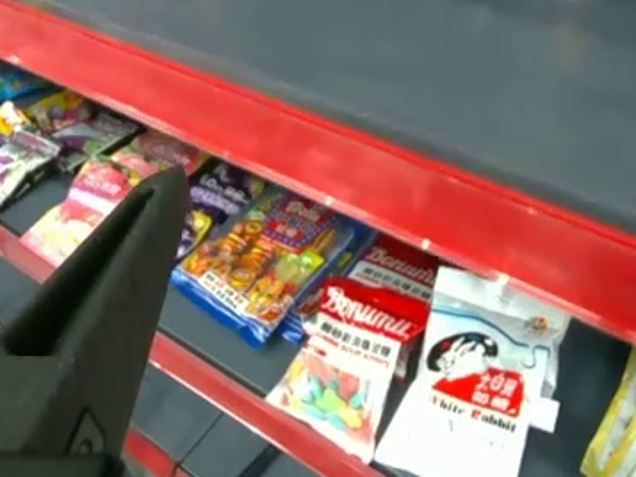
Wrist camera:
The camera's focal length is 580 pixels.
Query: I need to know: is the point at (118, 159) over 42 cm from the camera? Return a boolean.
Result: True
Query: Please report the distance between the lens and the point at (604, 221). Answer in centimeters.
Result: 22.2
Query: Which of the point at (449, 173) and the point at (512, 474) is at the greater distance from the camera?
Result: point at (512, 474)
Query: Who's farther from the camera here, the point at (357, 463) or the point at (257, 191)?
Result: point at (257, 191)
Query: If you measured straight from the point at (232, 137) to the point at (118, 159) with a ruler, what would you get, in centimeters?
Result: 62.8
